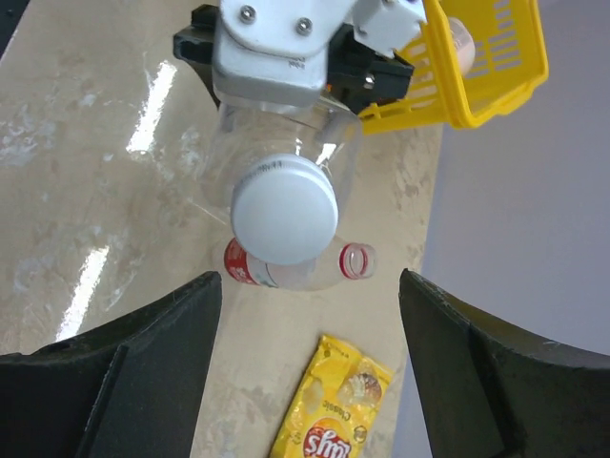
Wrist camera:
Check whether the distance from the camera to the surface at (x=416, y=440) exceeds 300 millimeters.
Yes
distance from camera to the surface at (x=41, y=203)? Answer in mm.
Around 351 millimeters
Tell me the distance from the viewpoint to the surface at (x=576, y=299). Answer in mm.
Around 560 millimeters
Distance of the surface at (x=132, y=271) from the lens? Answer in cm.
Around 40.2 centimeters
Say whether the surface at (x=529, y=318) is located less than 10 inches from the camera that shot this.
No
